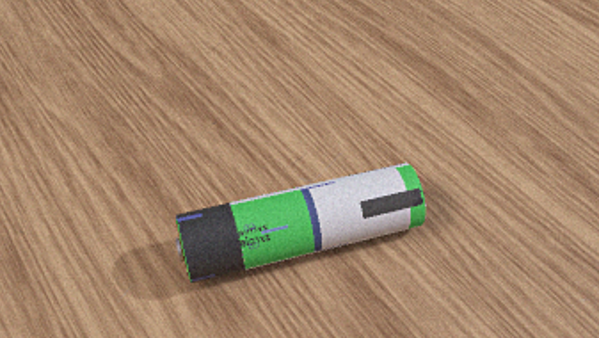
Prompt: How much distance separates the camera from the battery at <299, 221>?
Response: 17.7cm.

Prompt: please estimate depth for pixel <438, 64>
Response: 24.8cm.

Prompt: For this image, determine the depth of pixel <103, 125>.
Response: 22.9cm.

